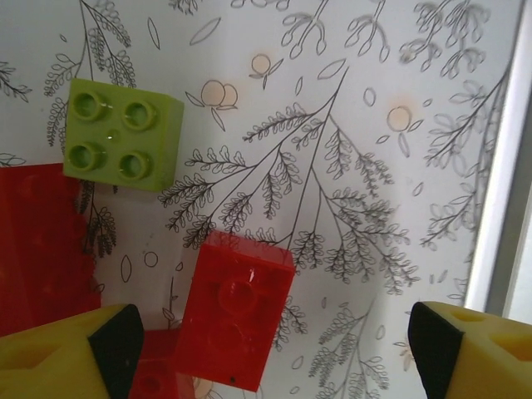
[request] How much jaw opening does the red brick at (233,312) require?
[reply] 32 mm
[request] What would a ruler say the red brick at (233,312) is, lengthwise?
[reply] 50 mm
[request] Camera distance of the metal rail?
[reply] 122 mm
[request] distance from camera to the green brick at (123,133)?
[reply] 103 mm
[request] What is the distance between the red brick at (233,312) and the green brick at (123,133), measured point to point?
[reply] 68 mm
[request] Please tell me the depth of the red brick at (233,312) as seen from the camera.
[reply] 109 mm
